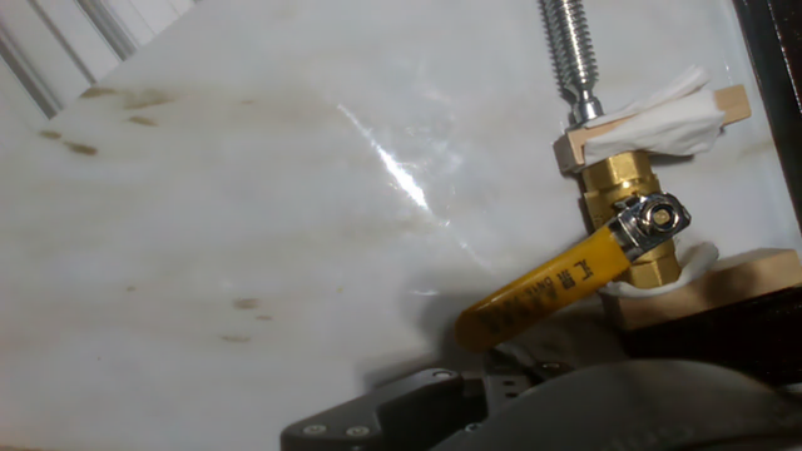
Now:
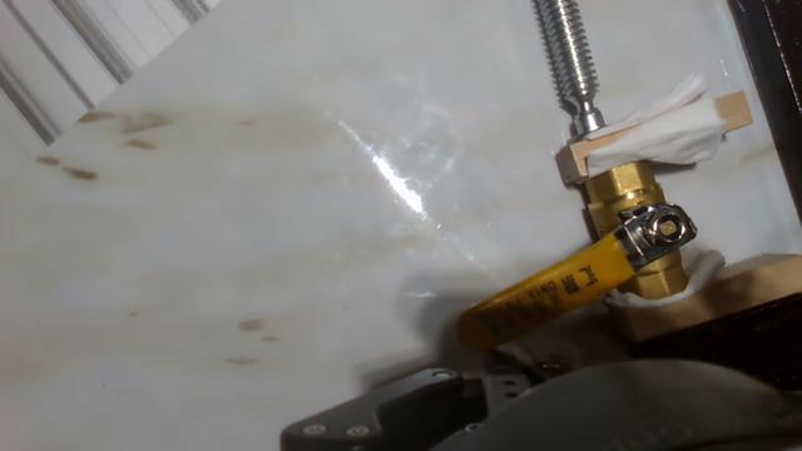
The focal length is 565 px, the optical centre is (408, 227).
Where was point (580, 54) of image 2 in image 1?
[581, 42]
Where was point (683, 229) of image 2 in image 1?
[677, 218]
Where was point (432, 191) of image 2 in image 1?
[430, 177]
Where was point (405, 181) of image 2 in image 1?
[403, 166]
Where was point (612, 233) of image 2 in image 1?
[606, 225]
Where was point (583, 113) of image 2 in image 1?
[582, 102]
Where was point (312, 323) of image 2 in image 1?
[306, 304]
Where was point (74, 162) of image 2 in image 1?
[75, 136]
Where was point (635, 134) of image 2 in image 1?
[633, 124]
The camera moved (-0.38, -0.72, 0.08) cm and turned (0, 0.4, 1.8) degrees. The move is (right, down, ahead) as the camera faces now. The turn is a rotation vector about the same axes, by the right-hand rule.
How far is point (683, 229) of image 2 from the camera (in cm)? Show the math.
Same point in image 1: (677, 218)
Lens distortion: small
Without the rotation = (677, 218) rotated by (0, -0.4, -1.8) degrees = (672, 210)
Disparity in y = 210 - 229 = -19 px
Pixels from centre = 210 - 227 = -17 px
Depth = (focal length × move down - pixels from centre × move ahead) / disparity = (565 × (-0.72) - (-17) × 0.08) / (-19) = (-406.8 - (-1.36)) / (-19) = -405.44 / (-19) = 21.3 cm
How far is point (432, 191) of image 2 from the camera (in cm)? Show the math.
Same point in image 1: (430, 177)
Lens distortion: small
Without the rotation = (430, 177) rotated by (0, -0.4, -1.8) degrees = (424, 176)
Disparity in y = 176 - 191 = -15 px
Pixels from centre = 176 - 227 = -51 px
Depth = (focal length × move down - pixels from centre × move ahead) / disparity = (565 × (-0.72) - (-51) × 0.08) / (-15) = (-406.8 - (-4.08)) / (-15) = -402.72 / (-15) = 26.8 cm
